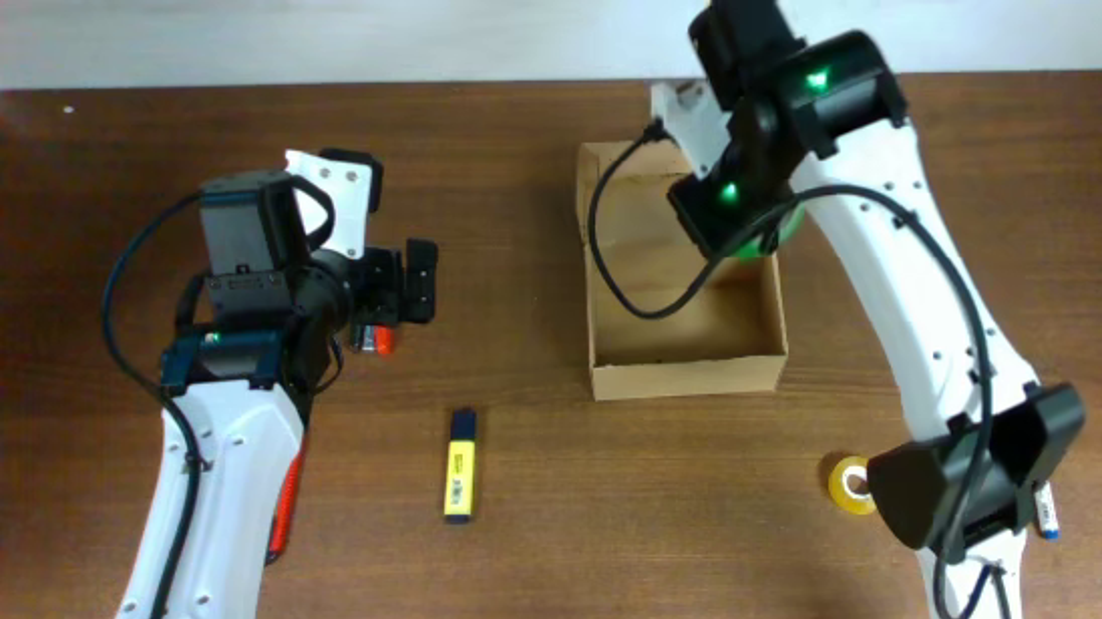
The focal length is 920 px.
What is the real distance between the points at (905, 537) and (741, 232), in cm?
25.8
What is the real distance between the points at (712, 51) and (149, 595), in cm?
46.4
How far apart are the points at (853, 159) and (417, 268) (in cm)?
35.9
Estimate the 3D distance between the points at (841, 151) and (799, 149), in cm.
2.4
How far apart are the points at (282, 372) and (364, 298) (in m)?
0.181
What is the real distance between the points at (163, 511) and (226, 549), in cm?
4.3
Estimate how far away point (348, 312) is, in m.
0.679
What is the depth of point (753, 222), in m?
0.692
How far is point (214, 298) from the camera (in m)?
0.582
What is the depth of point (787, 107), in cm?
52.4
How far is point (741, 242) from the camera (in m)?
0.697
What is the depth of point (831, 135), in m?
0.523
